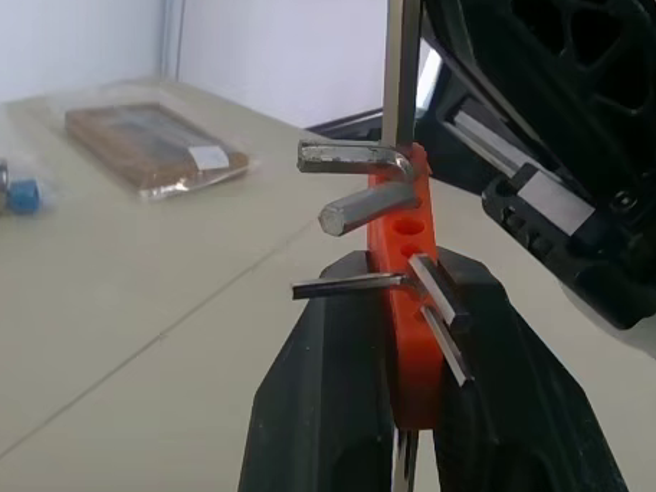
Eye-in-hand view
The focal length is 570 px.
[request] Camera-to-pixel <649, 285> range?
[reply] about 98 millimeters
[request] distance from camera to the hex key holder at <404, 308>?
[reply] about 75 millimeters
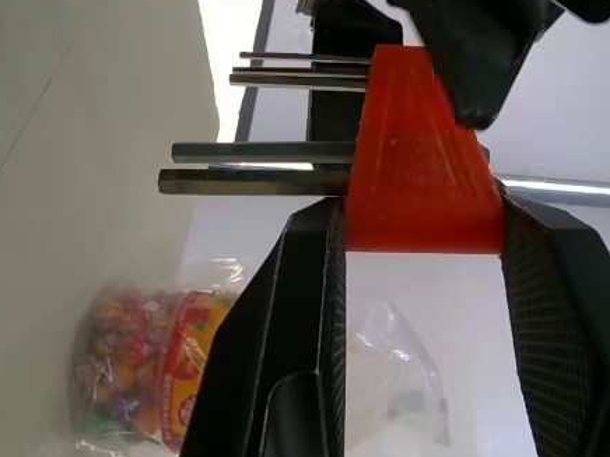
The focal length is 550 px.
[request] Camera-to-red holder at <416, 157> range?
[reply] about 99 millimeters
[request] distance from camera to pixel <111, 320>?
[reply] about 436 millimeters
